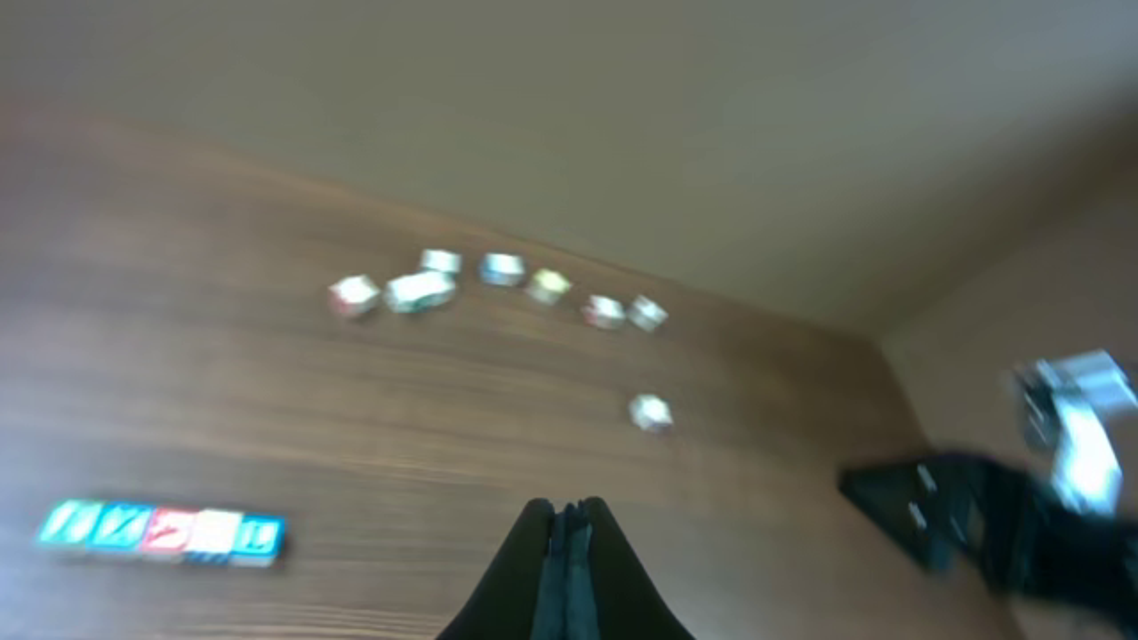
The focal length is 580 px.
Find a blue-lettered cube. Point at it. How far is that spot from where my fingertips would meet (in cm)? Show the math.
Where the fingertips would meet: pixel (564, 526), depth ~ 9.5 cm
Blue-lettered cube: pixel (73, 518), depth ~ 41.0 cm
Ahead = object depth - fingertip depth = 41.0 - 9.5 = 31.5 cm
Right of the fingertips ~ -35.5 cm
Down from the fingertips ~ 10.7 cm
Straight-line distance = sqrt(ahead**2 + right**2 + down**2) = sqrt(31.5**2 + (-35.5)**2 + 10.7**2) = 48.7 cm
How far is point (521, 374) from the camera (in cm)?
69.9
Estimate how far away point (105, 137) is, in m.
0.630
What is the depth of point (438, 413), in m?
0.620
